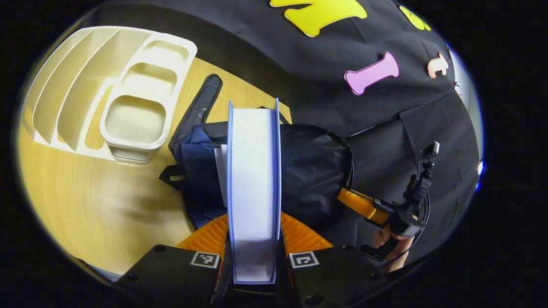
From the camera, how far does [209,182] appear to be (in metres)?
0.338

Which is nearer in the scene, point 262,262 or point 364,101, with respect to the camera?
point 262,262

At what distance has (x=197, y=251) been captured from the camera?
6.3cm

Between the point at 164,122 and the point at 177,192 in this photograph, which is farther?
the point at 177,192

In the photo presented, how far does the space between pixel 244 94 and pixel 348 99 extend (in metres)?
0.496

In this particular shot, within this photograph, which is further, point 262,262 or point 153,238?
point 153,238

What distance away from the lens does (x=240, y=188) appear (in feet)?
0.342

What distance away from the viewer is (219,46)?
380 millimetres

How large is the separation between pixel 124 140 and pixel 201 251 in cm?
18.1

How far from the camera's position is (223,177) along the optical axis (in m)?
0.372

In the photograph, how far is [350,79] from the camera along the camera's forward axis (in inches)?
21.23

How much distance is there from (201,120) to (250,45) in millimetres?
330

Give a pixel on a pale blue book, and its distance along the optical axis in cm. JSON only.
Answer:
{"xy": [253, 186], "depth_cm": 10.5}

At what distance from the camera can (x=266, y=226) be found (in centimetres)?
10.2

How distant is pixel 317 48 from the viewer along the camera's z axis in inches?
16.53

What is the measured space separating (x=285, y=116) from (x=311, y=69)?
1.028 ft

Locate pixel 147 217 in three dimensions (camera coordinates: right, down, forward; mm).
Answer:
(-248, 150, 214)

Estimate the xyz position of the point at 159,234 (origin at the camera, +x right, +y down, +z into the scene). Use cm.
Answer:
(-23.0, 19.7, 22.0)

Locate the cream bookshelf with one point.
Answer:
(106, 93)
